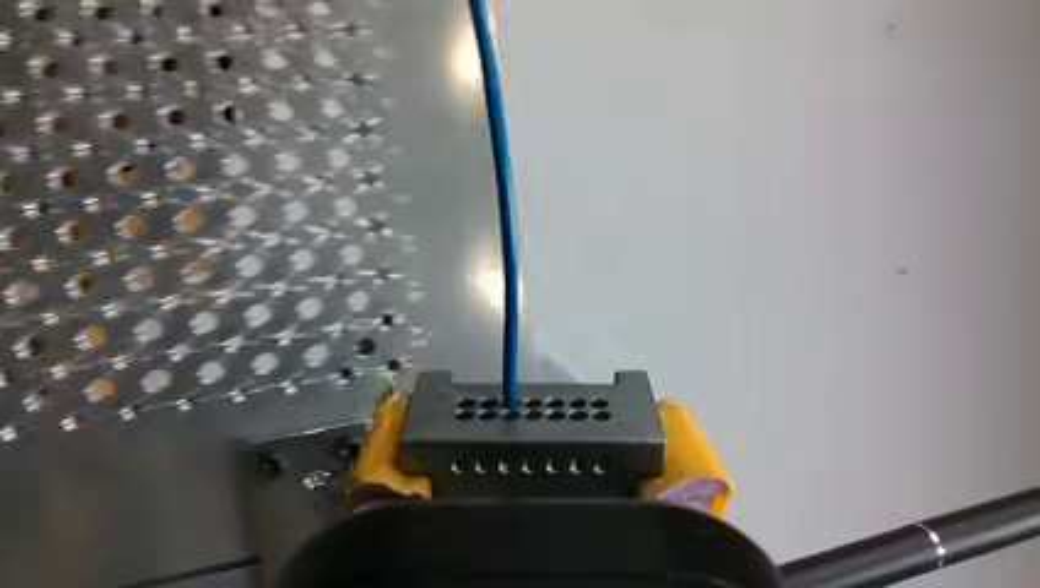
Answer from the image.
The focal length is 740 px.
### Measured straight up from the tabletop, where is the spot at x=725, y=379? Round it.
Roughly 0.00 metres.

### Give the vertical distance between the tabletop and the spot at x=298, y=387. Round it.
Roughly 0.02 metres.

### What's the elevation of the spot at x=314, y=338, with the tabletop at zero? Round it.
Roughly 0.02 metres.

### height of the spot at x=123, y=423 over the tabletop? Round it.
Roughly 0.02 metres.

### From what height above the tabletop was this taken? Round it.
Roughly 0.33 metres.

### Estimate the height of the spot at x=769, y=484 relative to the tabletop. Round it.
Roughly 0.00 metres.

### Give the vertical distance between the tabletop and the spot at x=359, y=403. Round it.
Roughly 0.02 metres.

